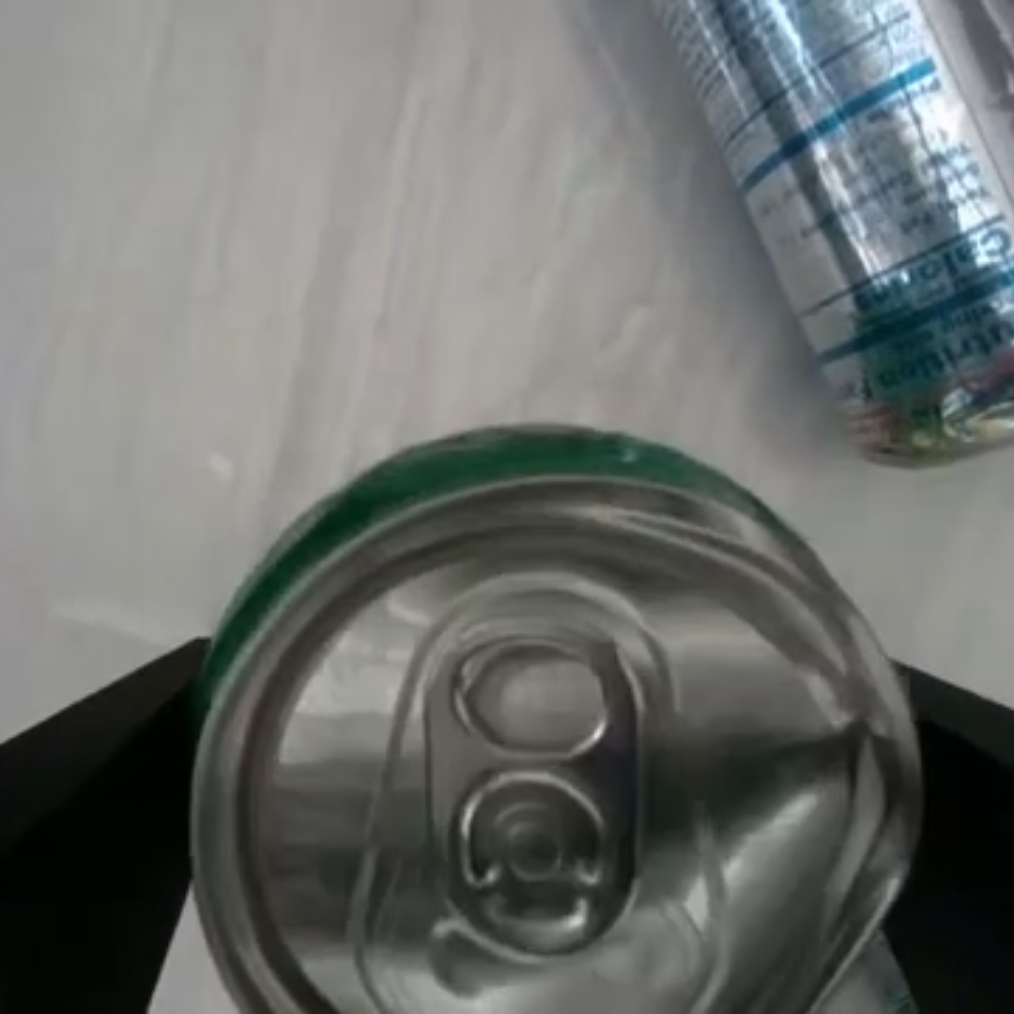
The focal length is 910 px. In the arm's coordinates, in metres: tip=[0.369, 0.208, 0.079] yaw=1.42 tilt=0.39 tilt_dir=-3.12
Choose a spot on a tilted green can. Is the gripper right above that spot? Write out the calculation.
Tilted green can: at (553, 761)
Going straight down, the gripper lands at: (506, 674)
Error right in the picture: about 0.003 m
Error up in the picture: about -0.002 m
Picture right, in the arm's axes = (cos(yaw), sin(yaw)) = (cos(1.42), sin(1.42)) = (0.150, 0.989)
Picture up, in the arm's axes = (-sin(yaw), cos(yaw)) = (-0.989, 0.150)
Move = error right * picture right + error up * picture up = 0.003 * (0.150, 0.989) + (-0.002) * (-0.989, 0.150) = (0.002, 0.003) m
New position = tip + move = (0.369, 0.208) + (0.002, 0.003) = (0.371, 0.211) m
Length of the move = sqrt(0.002^2 + 0.003^2) = 0.004 m
Lined up (within 0.02 m)? 0.004 < 0.02, so yes
